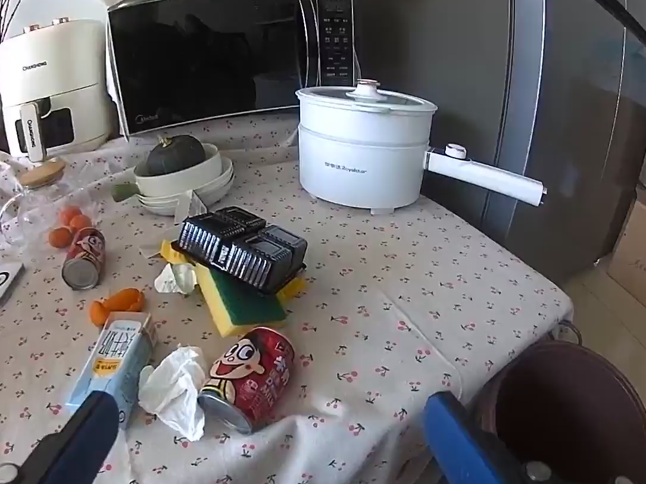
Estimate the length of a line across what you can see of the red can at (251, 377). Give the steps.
True size ≈ 5.8 cm
Endpoints: (219, 358), (280, 395)
Size in the image = √((280 − 219)² + (395 − 358)²) = 71 px
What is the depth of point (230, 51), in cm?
54.1
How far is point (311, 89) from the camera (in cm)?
57.4
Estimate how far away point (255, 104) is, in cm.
62.4
